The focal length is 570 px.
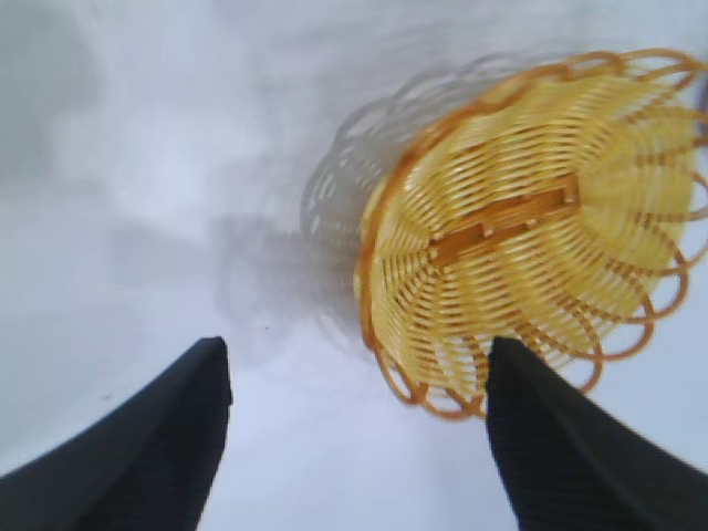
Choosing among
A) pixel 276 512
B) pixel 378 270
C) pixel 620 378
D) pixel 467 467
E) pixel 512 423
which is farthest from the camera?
pixel 620 378

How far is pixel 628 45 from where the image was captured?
0.259 m

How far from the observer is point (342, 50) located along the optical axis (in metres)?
0.200

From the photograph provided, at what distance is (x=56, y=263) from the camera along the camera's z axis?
174 millimetres

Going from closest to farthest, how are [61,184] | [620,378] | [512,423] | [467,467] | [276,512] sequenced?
[512,423] < [61,184] < [276,512] < [467,467] < [620,378]

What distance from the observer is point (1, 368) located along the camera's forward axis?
6.83 inches

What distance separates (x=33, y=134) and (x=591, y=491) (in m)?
0.165

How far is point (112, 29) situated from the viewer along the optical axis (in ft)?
0.546

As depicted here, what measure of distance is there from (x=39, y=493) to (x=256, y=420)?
15.1 centimetres

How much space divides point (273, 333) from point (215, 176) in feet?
0.200

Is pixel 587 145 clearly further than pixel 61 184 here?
Yes

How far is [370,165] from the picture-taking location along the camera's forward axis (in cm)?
21.4

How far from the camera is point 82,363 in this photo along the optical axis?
18.3cm

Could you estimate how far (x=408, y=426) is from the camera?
9.69 inches

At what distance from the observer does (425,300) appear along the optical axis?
0.214 metres

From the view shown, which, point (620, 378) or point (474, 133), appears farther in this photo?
point (620, 378)

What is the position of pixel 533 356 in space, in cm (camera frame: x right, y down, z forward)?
(3.3, 2.1, 11.1)

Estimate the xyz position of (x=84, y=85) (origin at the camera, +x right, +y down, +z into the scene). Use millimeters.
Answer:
(-80, -48, 167)

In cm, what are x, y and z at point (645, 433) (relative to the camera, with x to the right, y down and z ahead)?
(16.0, 10.3, 32.5)

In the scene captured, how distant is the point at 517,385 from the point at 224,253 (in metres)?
0.121

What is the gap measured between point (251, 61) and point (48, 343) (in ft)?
0.359

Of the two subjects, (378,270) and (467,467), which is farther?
(467,467)

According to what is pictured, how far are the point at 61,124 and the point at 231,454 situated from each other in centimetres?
12.7
